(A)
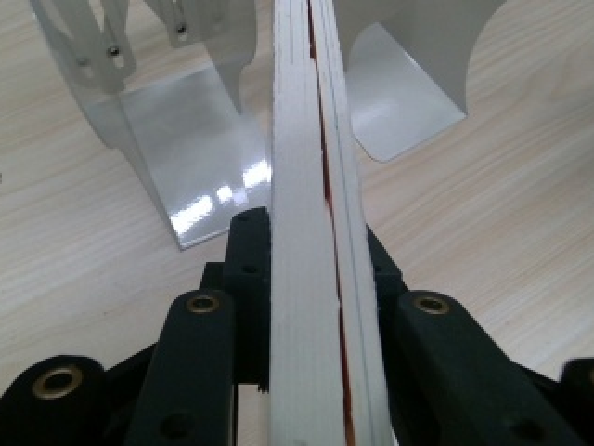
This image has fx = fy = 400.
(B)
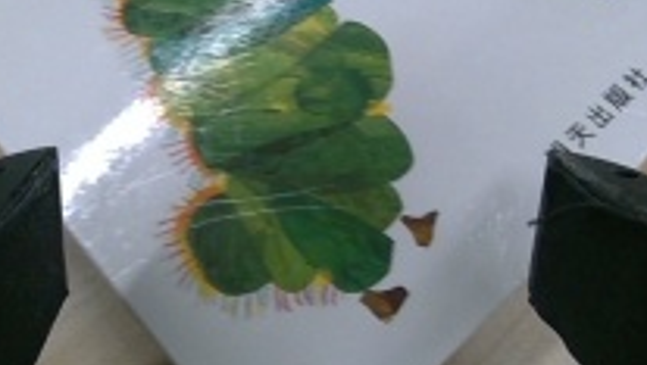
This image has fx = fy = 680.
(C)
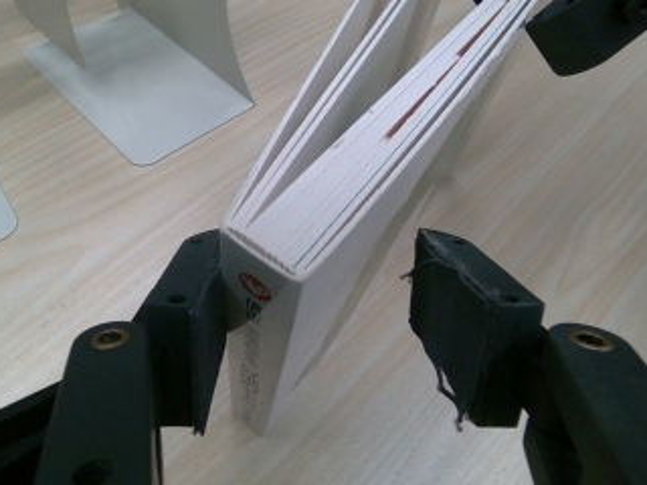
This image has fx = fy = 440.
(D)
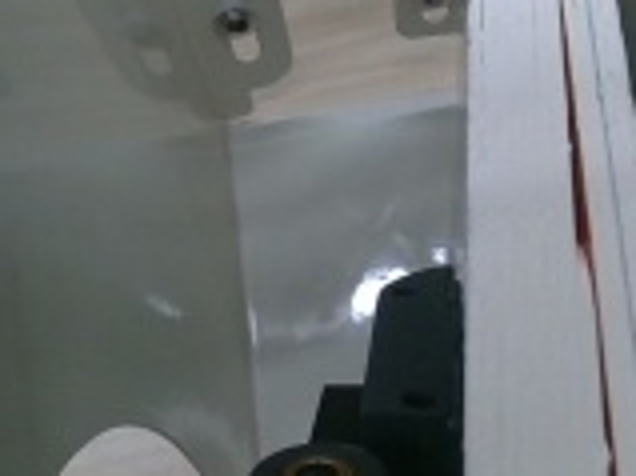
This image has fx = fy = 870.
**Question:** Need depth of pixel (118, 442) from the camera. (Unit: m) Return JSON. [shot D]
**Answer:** {"estimate_m": 0.213}

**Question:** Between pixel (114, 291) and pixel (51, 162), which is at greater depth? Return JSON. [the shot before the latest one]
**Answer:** {"estimate": "pixel (51, 162)"}

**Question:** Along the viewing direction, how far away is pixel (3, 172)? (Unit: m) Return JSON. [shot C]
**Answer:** {"estimate_m": 0.215}

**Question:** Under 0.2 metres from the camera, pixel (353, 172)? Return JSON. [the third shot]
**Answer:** {"estimate": true}

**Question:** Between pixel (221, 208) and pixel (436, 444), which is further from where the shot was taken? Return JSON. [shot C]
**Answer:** {"estimate": "pixel (221, 208)"}

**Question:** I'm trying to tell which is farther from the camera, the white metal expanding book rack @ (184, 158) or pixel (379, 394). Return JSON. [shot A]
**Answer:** {"estimate": "white metal expanding book rack @ (184, 158)"}

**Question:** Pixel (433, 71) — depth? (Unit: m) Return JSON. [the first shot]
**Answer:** {"estimate_m": 0.318}

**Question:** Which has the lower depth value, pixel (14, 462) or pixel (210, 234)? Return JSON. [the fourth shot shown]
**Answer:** {"estimate": "pixel (14, 462)"}

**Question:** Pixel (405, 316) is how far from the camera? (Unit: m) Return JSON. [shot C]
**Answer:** {"estimate_m": 0.209}

